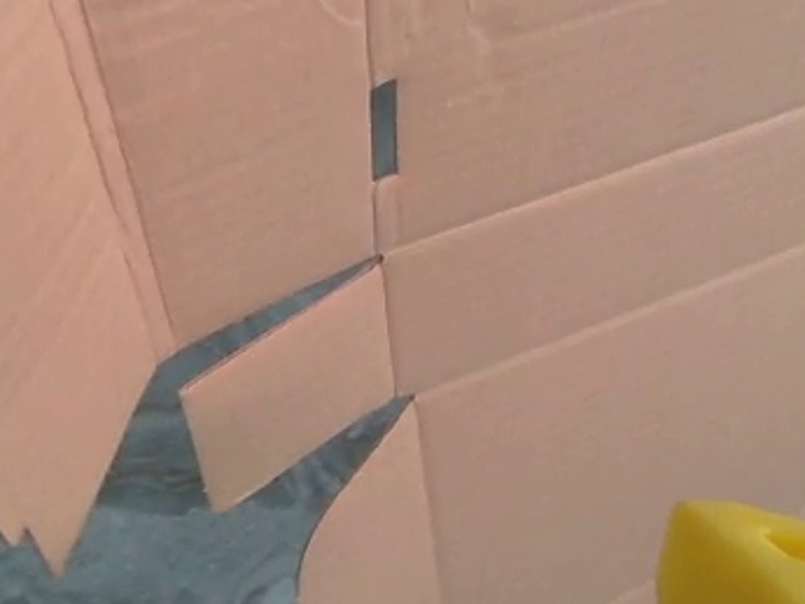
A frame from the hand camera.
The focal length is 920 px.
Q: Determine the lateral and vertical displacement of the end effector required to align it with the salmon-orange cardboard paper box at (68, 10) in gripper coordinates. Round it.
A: Move the gripper 3 centimeters left and 4 centimeters up.
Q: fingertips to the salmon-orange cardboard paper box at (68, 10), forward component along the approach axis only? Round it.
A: It's 5 centimeters.
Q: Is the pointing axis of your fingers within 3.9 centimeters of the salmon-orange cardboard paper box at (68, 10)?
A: No.
